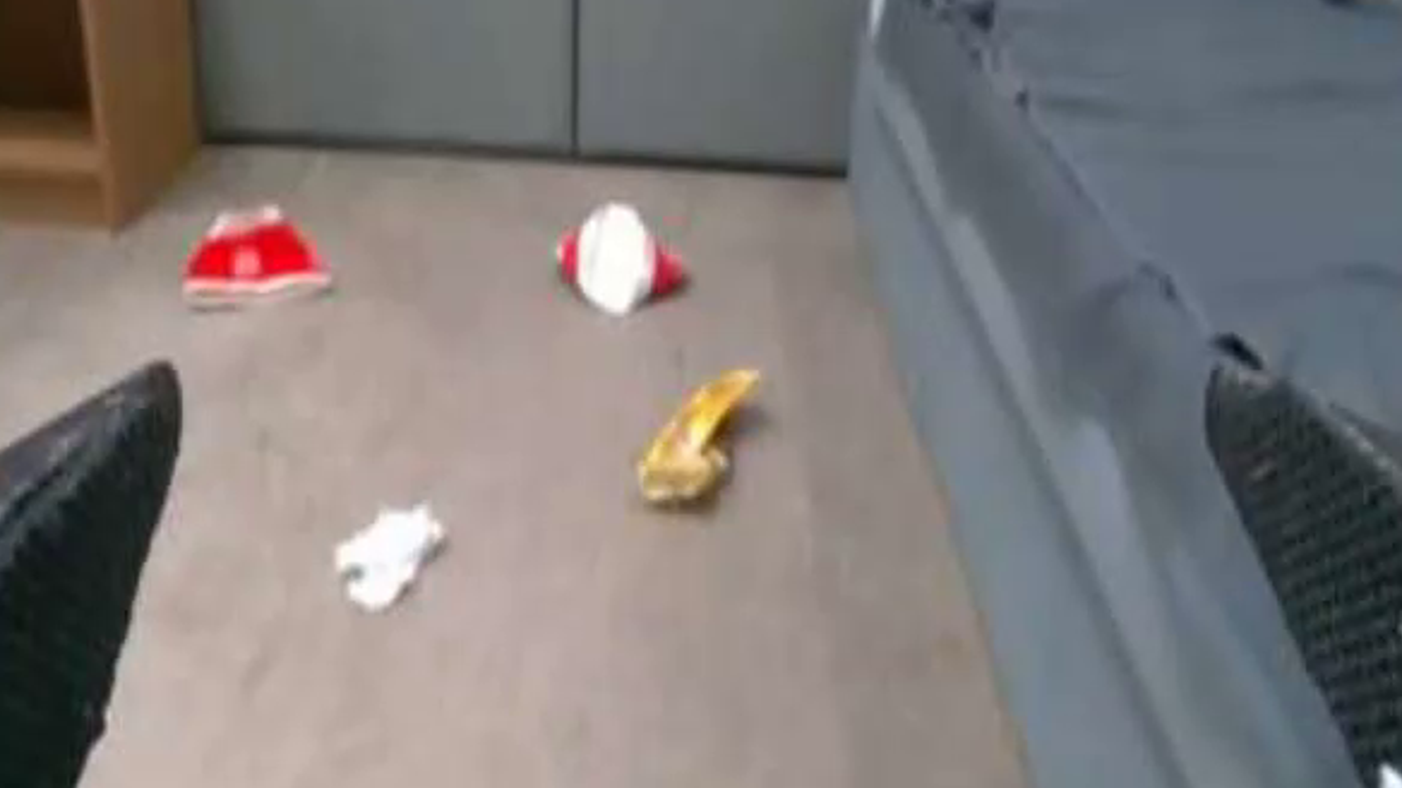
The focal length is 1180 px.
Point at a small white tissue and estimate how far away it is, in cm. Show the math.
Position in the image: (382, 560)
Edge pixels: (348, 592), (431, 509)
Size in the image = √((431 - 348)² + (592 - 509)²) = 117 px
Actual size ≈ 8.8 cm
Depth = focal length × actual size / size in the image = 1180 × 8.8 / 117 = 88.8 cm
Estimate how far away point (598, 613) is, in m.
0.893
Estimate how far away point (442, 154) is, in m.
1.758
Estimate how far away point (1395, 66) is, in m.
0.888
